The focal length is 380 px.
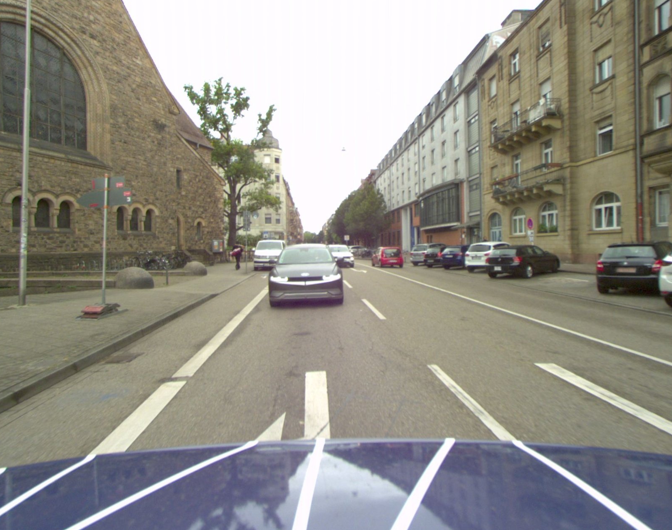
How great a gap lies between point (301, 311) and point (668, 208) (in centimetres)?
1648

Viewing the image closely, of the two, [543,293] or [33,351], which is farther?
[543,293]

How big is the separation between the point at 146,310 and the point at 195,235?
67.1 feet

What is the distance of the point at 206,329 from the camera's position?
7.95m

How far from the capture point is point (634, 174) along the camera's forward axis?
57.4ft

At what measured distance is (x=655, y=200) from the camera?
54.7ft

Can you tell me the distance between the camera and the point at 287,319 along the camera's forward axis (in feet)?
28.7

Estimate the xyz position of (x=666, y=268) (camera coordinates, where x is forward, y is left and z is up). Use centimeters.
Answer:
(881, -731, -5)

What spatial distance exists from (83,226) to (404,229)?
48.2 meters

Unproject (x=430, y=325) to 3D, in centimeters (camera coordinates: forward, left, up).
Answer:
(794, -190, -122)

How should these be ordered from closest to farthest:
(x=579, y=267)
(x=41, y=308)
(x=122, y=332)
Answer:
(x=122, y=332)
(x=41, y=308)
(x=579, y=267)

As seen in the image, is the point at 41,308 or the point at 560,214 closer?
the point at 41,308

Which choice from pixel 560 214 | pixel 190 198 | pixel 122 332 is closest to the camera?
pixel 122 332

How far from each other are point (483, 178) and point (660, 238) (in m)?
17.0

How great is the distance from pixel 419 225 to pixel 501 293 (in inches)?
1572

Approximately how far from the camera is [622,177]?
18097 millimetres

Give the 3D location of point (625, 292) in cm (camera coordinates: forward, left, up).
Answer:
(1096, -797, -74)

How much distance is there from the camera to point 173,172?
25.1m

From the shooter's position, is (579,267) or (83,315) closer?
(83,315)

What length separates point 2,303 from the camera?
9.86 metres

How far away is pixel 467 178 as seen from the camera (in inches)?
1405

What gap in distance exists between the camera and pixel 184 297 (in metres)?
11.8

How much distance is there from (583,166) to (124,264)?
25.4m
